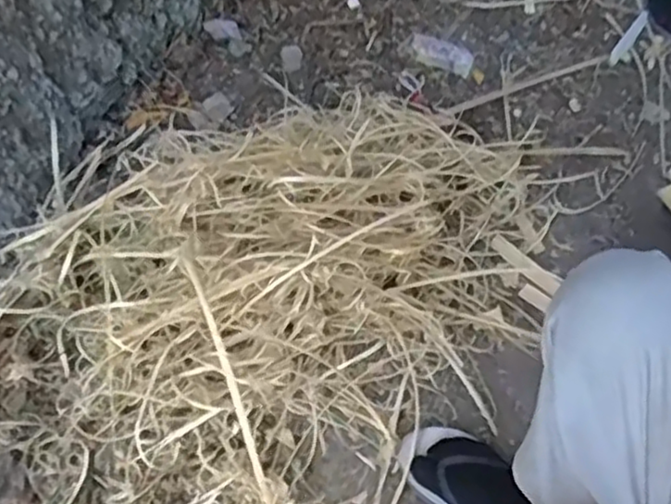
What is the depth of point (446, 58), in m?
1.198
